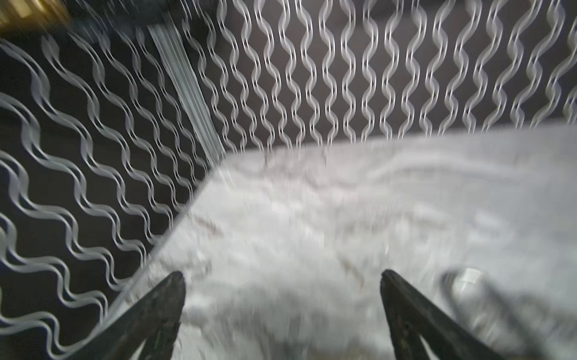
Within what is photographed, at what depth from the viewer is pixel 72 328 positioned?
0.268 m

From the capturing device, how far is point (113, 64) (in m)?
0.344

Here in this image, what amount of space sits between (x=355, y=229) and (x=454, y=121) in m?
0.365

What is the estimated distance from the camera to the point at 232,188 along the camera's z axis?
1.362 ft

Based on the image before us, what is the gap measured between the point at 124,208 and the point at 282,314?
1.020ft

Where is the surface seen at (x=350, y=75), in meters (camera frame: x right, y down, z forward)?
(0.144, -0.187, 0.436)

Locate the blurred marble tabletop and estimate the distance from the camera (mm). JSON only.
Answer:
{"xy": [312, 218], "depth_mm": 311}

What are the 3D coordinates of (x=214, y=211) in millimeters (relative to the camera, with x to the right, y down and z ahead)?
(-128, 73, 370)

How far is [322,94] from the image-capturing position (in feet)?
1.530

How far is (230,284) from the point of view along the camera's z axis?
0.832 feet

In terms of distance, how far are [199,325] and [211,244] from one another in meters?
0.103

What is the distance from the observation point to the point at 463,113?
0.432 metres

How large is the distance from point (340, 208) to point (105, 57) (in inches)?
17.54

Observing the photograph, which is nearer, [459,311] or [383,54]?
[459,311]

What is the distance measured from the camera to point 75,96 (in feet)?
0.945

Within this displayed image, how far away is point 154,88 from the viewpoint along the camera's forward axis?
0.424 m

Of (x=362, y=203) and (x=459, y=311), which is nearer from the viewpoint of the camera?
(x=459, y=311)
